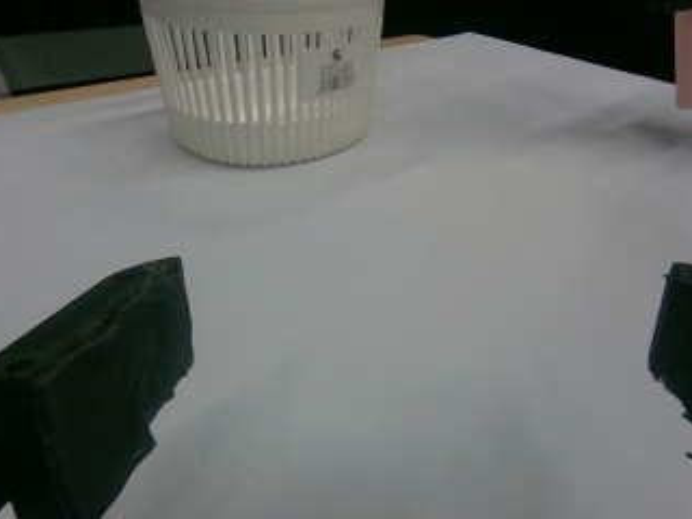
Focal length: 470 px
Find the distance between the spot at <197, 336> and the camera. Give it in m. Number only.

0.193

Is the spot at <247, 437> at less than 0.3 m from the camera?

Yep.

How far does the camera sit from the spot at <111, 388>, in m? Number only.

0.066

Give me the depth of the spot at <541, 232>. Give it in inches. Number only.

10.4

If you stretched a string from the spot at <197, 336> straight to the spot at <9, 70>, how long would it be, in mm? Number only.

1672

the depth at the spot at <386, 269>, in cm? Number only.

23.3

